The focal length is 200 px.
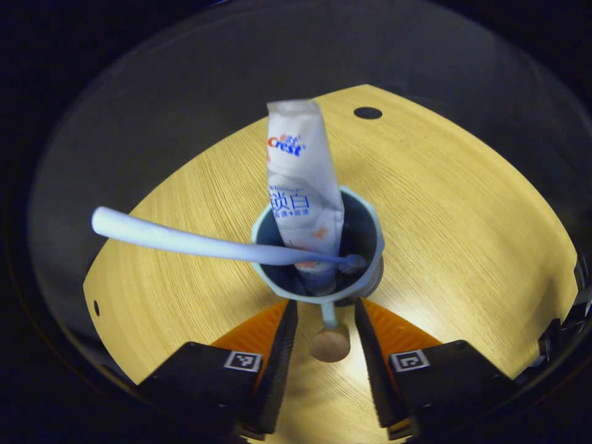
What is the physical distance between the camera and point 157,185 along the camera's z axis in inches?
13.05

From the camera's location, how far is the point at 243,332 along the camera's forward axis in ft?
0.295

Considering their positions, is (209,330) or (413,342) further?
(209,330)

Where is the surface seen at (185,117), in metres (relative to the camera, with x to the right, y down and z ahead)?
(-0.185, -0.188, 0.239)

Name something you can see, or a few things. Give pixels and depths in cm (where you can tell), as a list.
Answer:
- round wooden knob (329,344)
- wooden desktop (461,222): 19.6 cm
- white toothpaste tube (300,178)
- pale blue toothbrush (177,240)
- pale blue cup (370,216)

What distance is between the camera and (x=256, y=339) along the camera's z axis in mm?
83

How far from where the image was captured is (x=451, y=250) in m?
0.188

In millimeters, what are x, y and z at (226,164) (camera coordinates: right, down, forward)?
(-124, -113, 317)

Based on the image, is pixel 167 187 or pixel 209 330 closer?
pixel 209 330

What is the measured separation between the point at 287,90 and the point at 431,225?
0.355m

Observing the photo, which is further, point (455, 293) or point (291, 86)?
point (291, 86)

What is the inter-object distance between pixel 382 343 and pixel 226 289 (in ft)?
0.699

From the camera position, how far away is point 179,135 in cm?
26.4

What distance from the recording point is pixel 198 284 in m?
0.247

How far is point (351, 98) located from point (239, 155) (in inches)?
10.68

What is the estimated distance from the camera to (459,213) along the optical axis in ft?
0.662

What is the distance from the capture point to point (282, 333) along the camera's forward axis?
89 millimetres

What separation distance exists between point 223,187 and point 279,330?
26.9 centimetres
